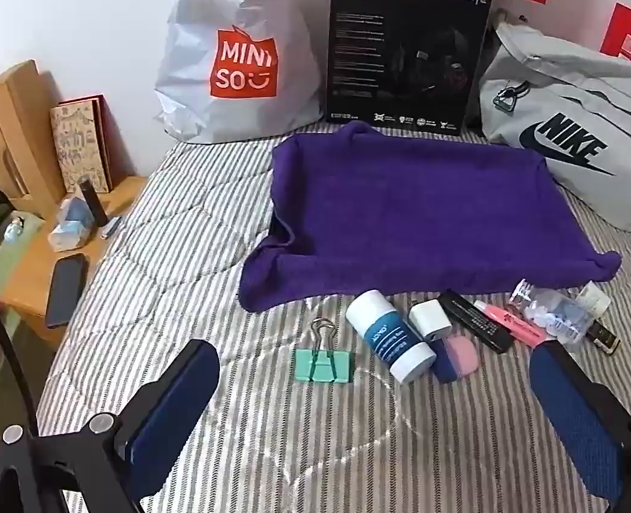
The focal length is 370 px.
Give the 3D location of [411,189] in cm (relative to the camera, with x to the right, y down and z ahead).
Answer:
(11.4, -8.0, 42.6)

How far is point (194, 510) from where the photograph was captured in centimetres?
21.6

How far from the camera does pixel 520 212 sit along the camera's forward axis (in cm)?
39.5

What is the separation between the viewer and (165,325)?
0.32 metres

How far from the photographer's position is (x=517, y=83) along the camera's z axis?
0.43 metres

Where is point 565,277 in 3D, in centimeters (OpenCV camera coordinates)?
(24.5, 2.4, 30.6)

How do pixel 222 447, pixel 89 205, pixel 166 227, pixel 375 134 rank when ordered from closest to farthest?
pixel 222 447 < pixel 166 227 < pixel 375 134 < pixel 89 205

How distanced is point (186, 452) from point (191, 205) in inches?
11.07

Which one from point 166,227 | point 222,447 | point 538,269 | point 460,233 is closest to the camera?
point 222,447

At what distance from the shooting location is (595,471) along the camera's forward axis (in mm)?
56

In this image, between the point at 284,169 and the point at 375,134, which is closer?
the point at 284,169

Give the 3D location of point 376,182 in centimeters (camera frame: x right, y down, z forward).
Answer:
(7.2, -8.9, 43.4)

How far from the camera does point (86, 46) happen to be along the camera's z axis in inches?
22.05

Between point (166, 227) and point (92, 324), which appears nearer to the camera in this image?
point (92, 324)

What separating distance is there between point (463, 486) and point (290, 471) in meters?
0.13

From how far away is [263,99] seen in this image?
0.44 m

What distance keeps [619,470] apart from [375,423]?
0.22 metres

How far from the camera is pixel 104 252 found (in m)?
0.38

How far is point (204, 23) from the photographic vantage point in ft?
1.24

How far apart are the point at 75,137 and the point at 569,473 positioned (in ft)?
3.18

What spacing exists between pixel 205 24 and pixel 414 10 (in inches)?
10.44

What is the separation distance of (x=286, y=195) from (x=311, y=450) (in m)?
0.25

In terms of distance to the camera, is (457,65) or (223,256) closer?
(223,256)
